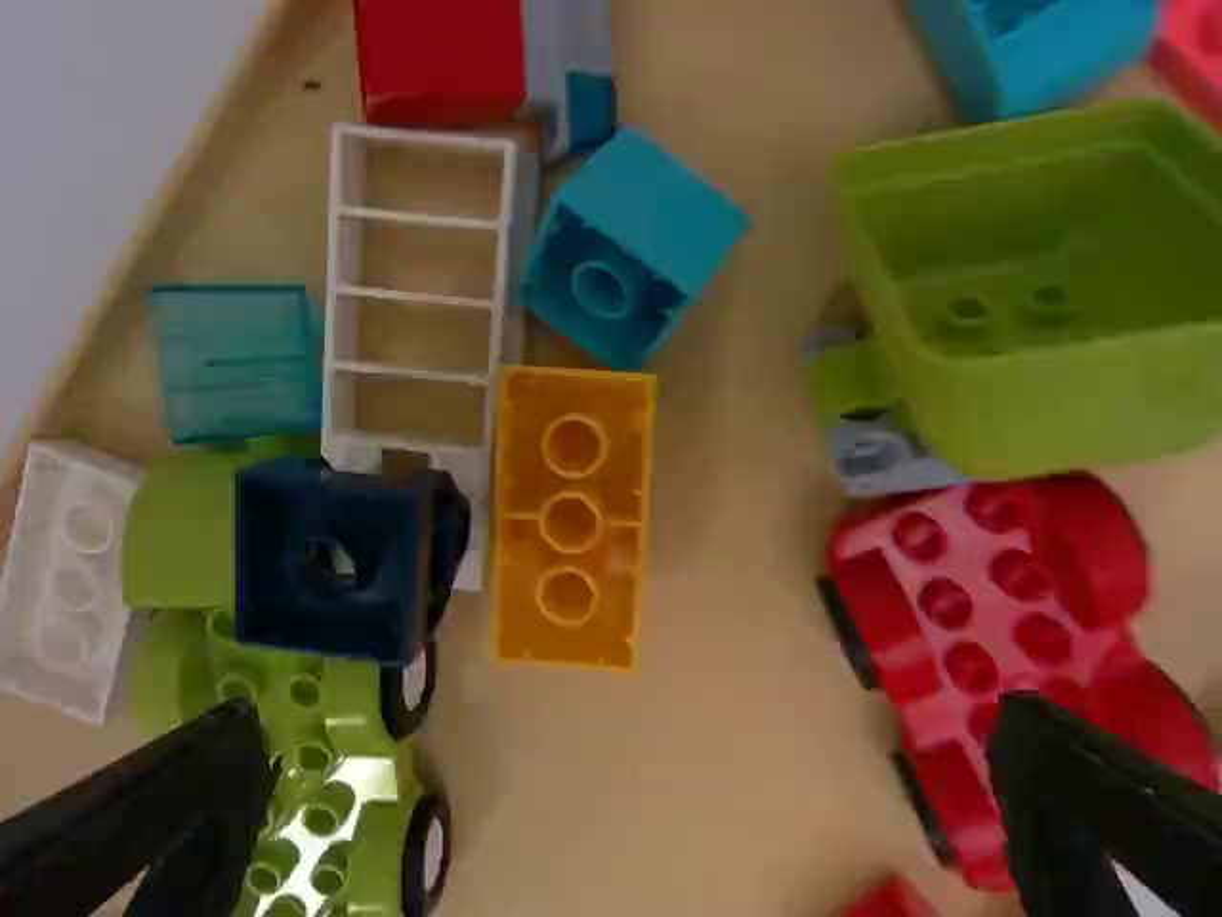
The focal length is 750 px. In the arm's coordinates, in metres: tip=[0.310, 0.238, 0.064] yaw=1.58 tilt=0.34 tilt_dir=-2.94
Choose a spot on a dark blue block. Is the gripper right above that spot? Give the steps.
Dark blue block: at (325, 621)
Going straight down, the gripper lands at: (650, 590)
Error right in the image ≈ -0.061 m
Error up in the image ≈ 0.000 m
Image right, in the arm's axes = (cos(yaw), sin(yaw)) = (cos(1.58), sin(1.58)) = (-0.009, 1.000)
Image up, in the arm's axes = (-sin(yaw), cos(yaw)) = (-1.000, -0.009)
Move = error right * image right + error up * image up = -0.061 * (-0.009, 1.000) + 0.000 * (-1.000, -0.009) = (0.001, -0.061) m
New position = tip + move = (0.310, 0.238) + (0.001, -0.061) = (0.311, 0.177) m
Length of the move = sqrt(0.001^2 + (-0.061)^2) = 0.061 m
Lined up (within 0.02 m)? 0.061 >= 0.02, so no
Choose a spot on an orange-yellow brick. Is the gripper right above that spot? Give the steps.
Orange-yellow brick: at (571, 610)
Going straight down, the gripper lands at: (650, 590)
Error right in the image ≈ -0.017 m
Error up in the image ≈ -0.005 m
Image right, in the arm's axes = (cos(yaw), sin(yaw)) = (cos(1.58), sin(1.58)) = (-0.009, 1.000)
Image up, in the arm's axes = (-sin(yaw), cos(yaw)) = (-1.000, -0.009)
Move = error right * image right + error up * image up = -0.017 * (-0.009, 1.000) + (-0.005) * (-1.000, -0.009) = (0.005, -0.017) m
New position = tip + move = (0.310, 0.238) + (0.005, -0.017) = (0.315, 0.221) m
Length of the move = sqrt(0.005^2 + (-0.017)^2) = 0.018 m
Lined up (within 0.02 m)? 0.018 < 0.02, so yes
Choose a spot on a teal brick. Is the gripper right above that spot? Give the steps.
Teal brick: at (657, 211)
Going straight down, the gripper lands at: (650, 590)
Error right in the image ≈ 0.002 m
Error up in the image ≈ 0.077 m
Image right, in the arm's axes = (cos(yaw), sin(yaw)) = (cos(1.58), sin(1.58)) = (-0.009, 1.000)
Image up, in the arm's axes = (-sin(yaw), cos(yaw)) = (-1.000, -0.009)
Move = error right * image right + error up * image up = 0.002 * (-0.009, 1.000) + 0.077 * (-1.000, -0.009) = (-0.077, 0.001) m
New position = tip + move = (0.310, 0.238) + (-0.077, 0.001) = (0.233, 0.239) m
Length of the move = sqrt((-0.077)^2 + 0.001^2) = 0.077 m
Lined up (within 0.02 m)? 0.077 >= 0.02, so no
